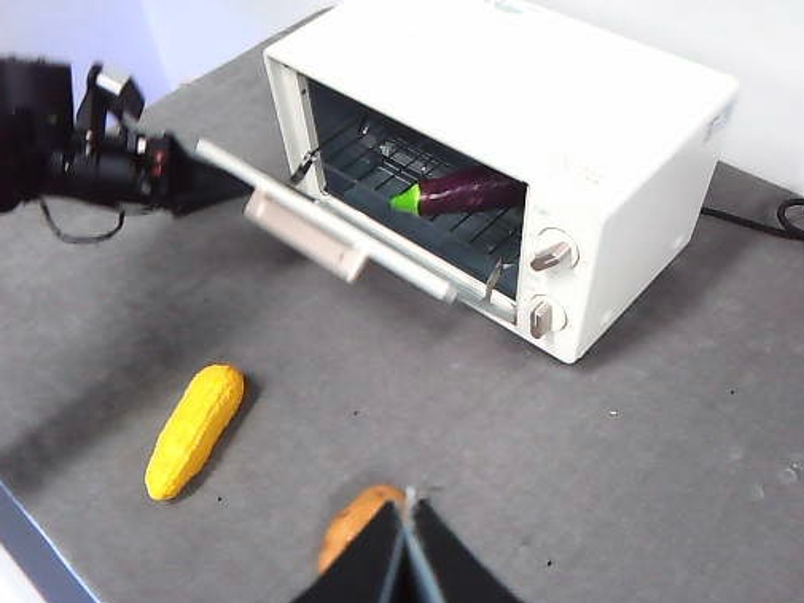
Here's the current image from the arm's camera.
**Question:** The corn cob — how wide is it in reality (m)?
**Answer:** The width across the corn cob works out to 0.047 m.

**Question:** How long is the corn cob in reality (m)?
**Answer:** End to end, the corn cob spans about 0.131 m.

